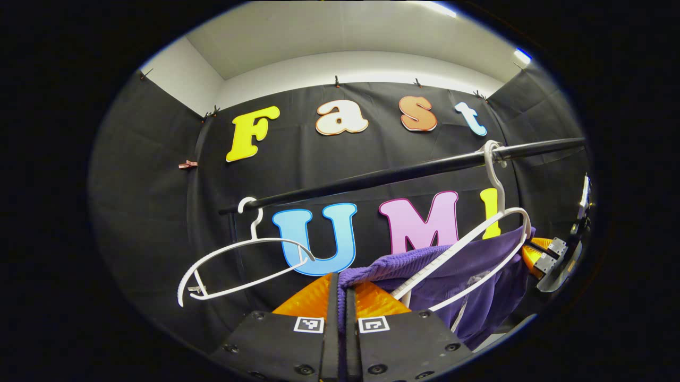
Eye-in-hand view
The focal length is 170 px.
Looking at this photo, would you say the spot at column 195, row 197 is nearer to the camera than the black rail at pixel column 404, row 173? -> No
